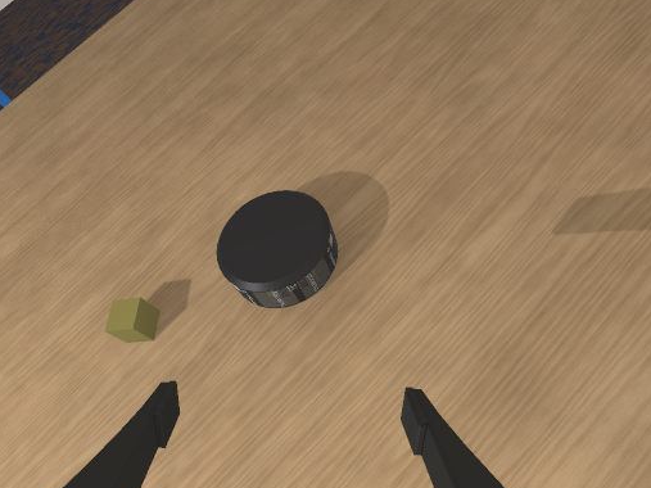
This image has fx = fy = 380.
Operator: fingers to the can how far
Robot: 146 millimeters.
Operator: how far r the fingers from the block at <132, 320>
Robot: 194 millimeters.
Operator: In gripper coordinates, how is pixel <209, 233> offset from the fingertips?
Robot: 73 millimeters left; 3 millimeters up; 224 millimeters forward.
